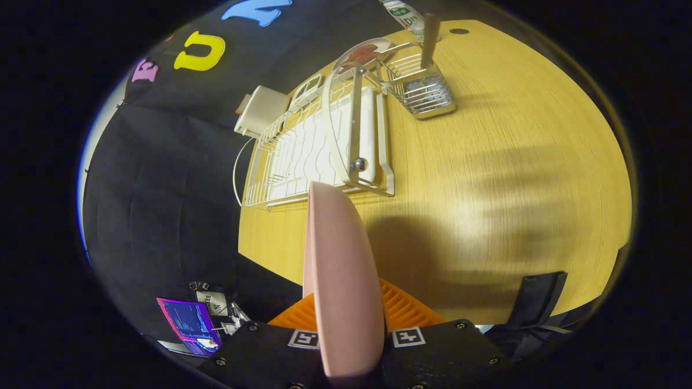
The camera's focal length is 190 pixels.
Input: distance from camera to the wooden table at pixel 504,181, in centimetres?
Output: roughly 15.1cm
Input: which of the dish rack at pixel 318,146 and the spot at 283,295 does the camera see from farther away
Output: the spot at 283,295
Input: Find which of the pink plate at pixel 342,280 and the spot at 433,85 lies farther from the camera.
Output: the spot at 433,85
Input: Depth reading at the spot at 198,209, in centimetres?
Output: roughly 88.3cm
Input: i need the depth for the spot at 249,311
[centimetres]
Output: roughly 89.8cm
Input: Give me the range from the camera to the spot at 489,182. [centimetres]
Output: roughly 16.4cm
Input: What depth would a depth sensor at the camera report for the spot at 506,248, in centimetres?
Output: roughly 13.3cm
